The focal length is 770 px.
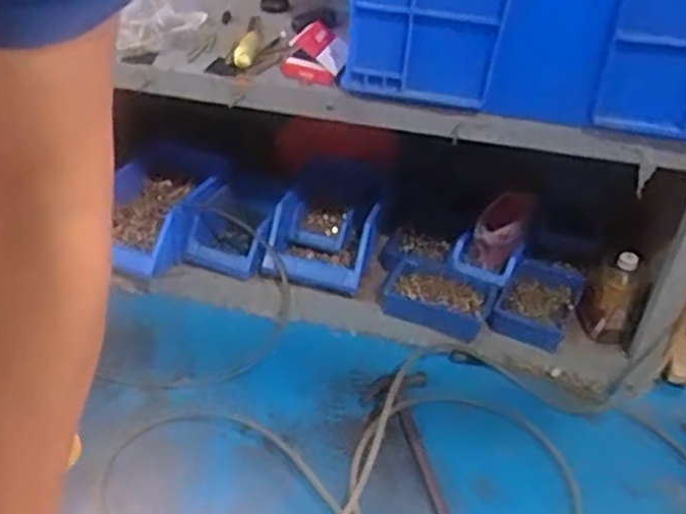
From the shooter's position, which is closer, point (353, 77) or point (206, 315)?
point (353, 77)

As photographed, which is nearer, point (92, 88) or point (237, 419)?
point (92, 88)

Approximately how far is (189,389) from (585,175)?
0.78 metres

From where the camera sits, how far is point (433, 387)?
1427 mm

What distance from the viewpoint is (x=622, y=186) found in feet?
4.26

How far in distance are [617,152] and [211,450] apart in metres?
0.80

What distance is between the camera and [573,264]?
1589 mm

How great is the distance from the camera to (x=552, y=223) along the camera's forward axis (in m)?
1.56

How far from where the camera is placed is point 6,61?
8.99 inches

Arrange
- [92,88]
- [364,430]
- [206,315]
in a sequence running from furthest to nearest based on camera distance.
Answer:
[206,315] → [364,430] → [92,88]

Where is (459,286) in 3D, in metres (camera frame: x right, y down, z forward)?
(0.223, 0.060, 1.532)

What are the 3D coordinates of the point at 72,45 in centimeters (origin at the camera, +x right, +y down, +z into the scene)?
(-8.7, -6.8, 24.1)

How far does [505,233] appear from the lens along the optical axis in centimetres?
153.8

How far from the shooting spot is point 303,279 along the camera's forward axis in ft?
5.04

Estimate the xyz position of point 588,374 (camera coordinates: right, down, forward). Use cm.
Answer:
(45.2, 22.0, 147.6)

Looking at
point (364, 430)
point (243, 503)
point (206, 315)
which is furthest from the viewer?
point (206, 315)

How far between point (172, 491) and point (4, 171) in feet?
3.37

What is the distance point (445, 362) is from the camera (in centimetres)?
145.7

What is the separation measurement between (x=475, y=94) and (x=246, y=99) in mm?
360

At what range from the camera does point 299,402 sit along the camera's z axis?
4.552 ft

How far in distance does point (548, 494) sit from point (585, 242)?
50.6 cm

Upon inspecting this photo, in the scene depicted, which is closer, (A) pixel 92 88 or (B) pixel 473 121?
(A) pixel 92 88

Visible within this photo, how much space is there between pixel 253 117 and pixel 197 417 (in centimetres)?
72.0
